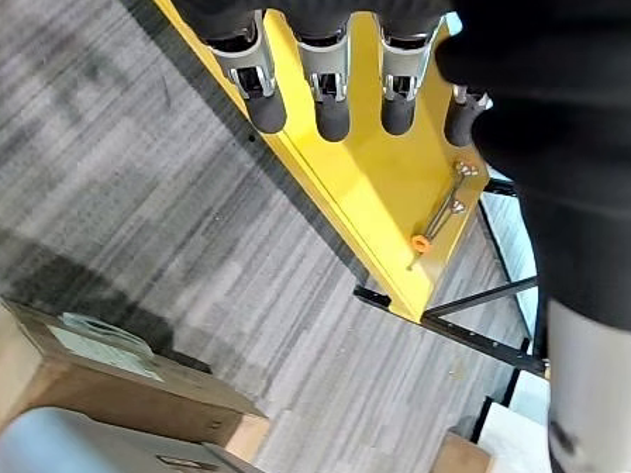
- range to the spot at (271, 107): 16.7 centimeters
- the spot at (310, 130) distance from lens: 58.5 centimeters
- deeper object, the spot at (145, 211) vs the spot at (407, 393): The spot at (407, 393)
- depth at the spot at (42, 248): 57.2 centimeters
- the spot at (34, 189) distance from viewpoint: 55.3 centimeters
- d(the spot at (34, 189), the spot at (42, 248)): 7.3 centimeters
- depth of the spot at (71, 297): 60.6 centimeters
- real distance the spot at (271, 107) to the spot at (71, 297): 54.5 centimeters
